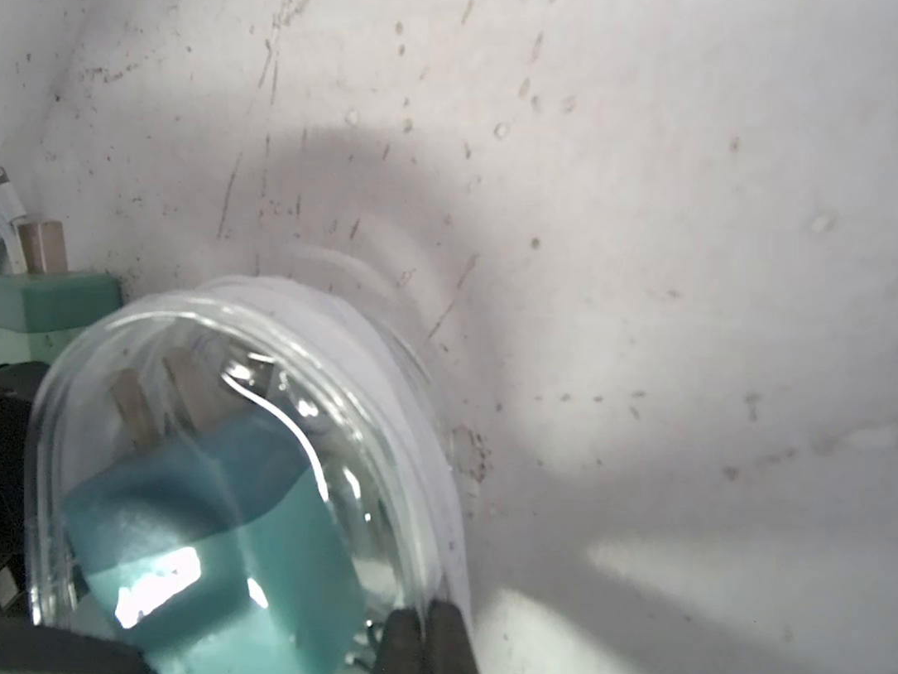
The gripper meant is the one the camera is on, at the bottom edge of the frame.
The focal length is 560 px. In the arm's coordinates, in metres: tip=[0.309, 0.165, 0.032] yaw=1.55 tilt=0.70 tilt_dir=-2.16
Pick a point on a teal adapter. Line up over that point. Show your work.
Teal adapter: pixel (226, 566)
Where the gripper would land: (477, 585)
Offset right in the image ≈ -0.024 m
Offset up in the image ≈ 0.012 m
Image right, in the arm's axes = (cos(yaw), sin(yaw)) = (cos(1.55), sin(1.55)) = (0.021, 1.000)
Image up, in the arm's axes = (-sin(yaw), cos(yaw)) = (-1.000, 0.021)
Move = offset right · image right + offset up · image up = -0.024 · (0.021, 1.000) + 0.012 · (-1.000, 0.021) = (-0.013, -0.024) m
Target = tip + move = (0.309, 0.165) + (-0.013, -0.024) = (0.296, 0.141) m
Distance to move = √((-0.013)² + (-0.024)²) = 0.027 m
Lined up before moving (within 0.02 m)? 0.027 ≥ 0.02, so no
